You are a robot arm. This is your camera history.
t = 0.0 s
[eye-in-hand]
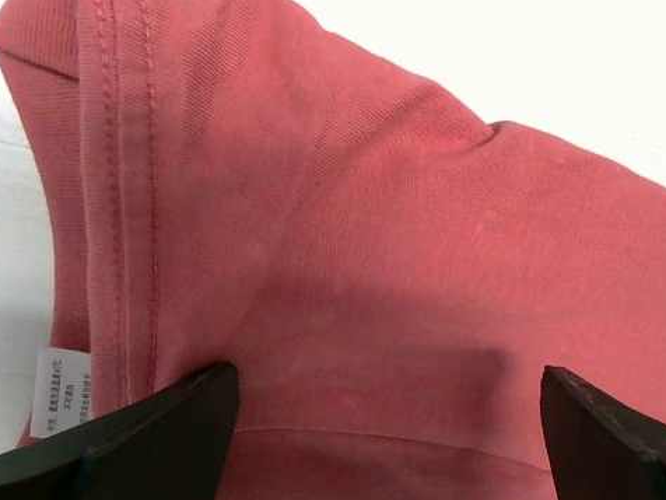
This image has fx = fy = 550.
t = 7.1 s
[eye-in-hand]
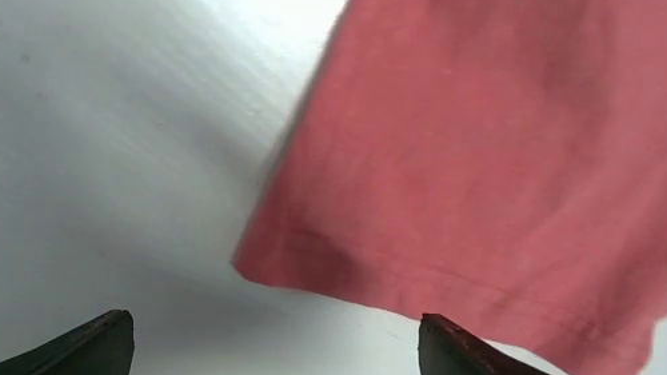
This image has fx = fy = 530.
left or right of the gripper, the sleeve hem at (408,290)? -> right
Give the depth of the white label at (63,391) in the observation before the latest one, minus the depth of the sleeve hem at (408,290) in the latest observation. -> -5.8 cm
